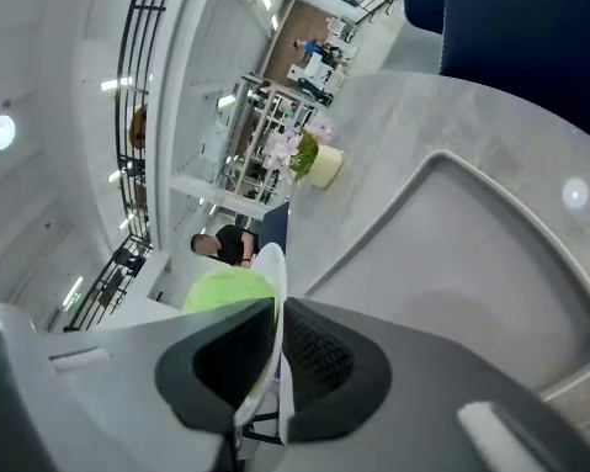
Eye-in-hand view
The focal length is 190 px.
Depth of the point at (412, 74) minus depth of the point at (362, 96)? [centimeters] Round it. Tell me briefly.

My estimate is -20 centimetres.

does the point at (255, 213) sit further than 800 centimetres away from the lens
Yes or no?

no

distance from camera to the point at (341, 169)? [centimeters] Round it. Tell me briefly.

It's 49 centimetres away.

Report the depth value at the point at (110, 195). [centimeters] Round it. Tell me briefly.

313 centimetres.

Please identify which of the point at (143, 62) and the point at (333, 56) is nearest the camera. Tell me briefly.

The point at (143, 62), it seems.

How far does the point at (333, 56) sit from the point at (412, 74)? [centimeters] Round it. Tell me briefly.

515 centimetres

